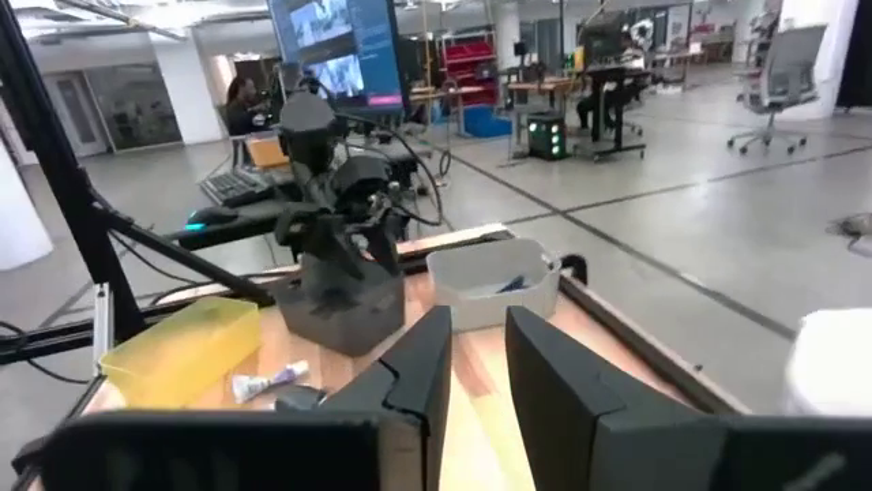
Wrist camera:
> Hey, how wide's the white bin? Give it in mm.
~187 millimetres
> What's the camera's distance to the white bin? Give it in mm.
~780 millimetres
